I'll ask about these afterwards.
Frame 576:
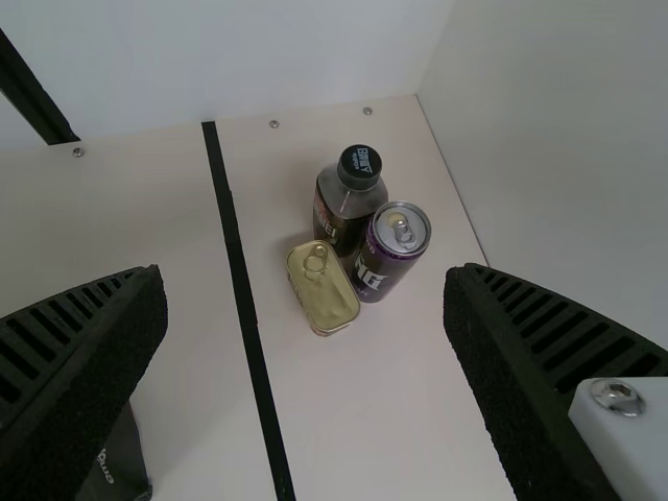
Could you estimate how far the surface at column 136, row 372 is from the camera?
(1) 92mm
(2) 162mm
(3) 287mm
1

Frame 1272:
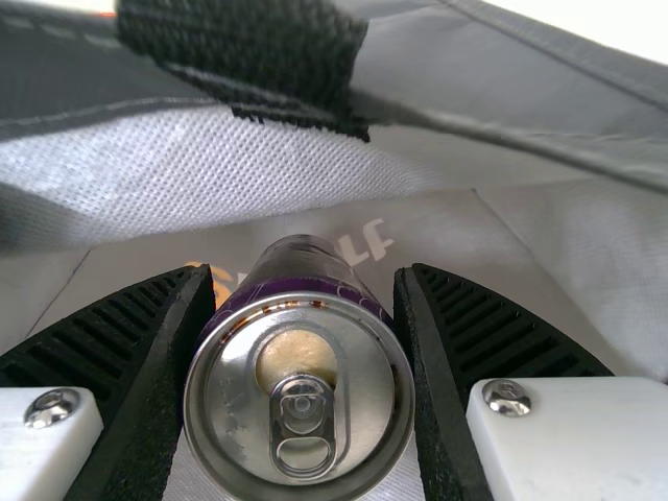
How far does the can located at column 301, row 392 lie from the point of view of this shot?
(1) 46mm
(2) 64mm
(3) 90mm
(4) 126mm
3

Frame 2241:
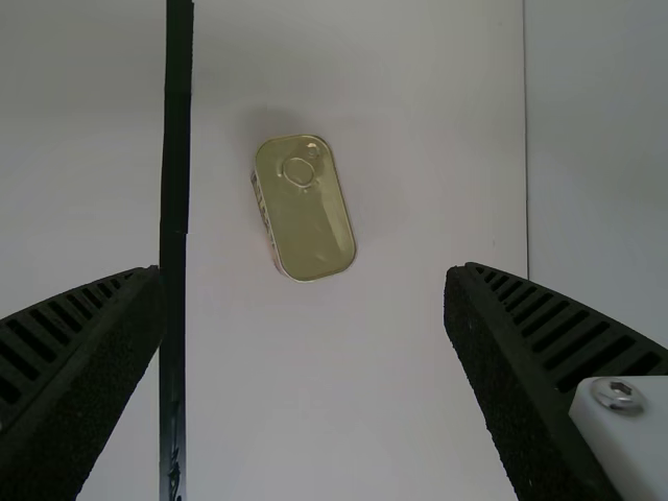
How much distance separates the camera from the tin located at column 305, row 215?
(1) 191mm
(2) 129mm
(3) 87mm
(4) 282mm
4

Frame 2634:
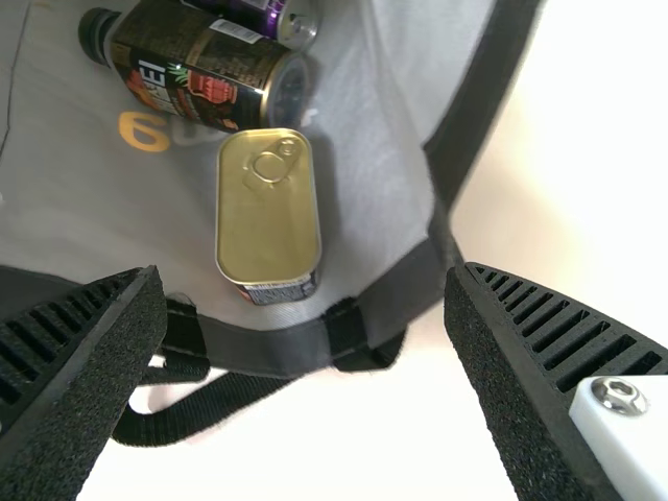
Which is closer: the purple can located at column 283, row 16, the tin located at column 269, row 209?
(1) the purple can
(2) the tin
2

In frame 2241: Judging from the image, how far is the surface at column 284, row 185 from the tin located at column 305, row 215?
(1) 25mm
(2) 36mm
1

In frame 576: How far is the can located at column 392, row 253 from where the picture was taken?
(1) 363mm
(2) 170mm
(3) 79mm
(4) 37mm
1

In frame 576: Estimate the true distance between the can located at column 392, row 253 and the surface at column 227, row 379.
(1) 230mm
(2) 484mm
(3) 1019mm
1

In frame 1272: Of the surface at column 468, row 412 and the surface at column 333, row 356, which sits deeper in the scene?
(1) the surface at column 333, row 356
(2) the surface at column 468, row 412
1

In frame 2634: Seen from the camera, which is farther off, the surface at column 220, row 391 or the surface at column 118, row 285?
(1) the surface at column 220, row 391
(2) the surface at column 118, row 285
1

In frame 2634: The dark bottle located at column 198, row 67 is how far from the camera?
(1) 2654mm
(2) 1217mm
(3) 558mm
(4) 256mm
4

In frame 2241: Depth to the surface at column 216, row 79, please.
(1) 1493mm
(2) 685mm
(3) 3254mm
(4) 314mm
4

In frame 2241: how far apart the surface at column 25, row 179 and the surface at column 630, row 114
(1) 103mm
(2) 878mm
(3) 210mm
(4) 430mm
4

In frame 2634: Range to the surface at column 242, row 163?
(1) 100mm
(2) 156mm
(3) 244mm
3

